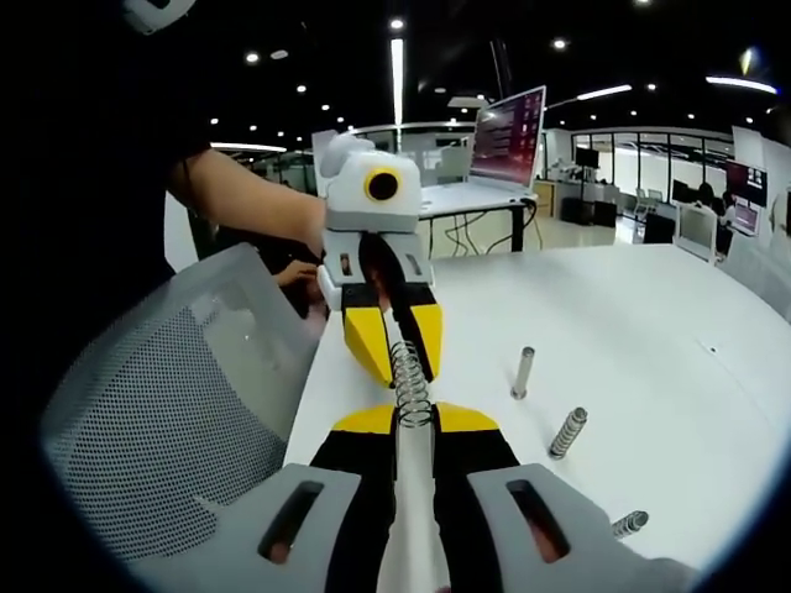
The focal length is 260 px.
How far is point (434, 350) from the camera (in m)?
0.154
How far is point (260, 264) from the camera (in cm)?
30.2
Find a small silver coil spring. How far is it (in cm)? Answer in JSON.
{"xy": [413, 402], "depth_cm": 11.8}
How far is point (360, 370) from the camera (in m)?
0.297
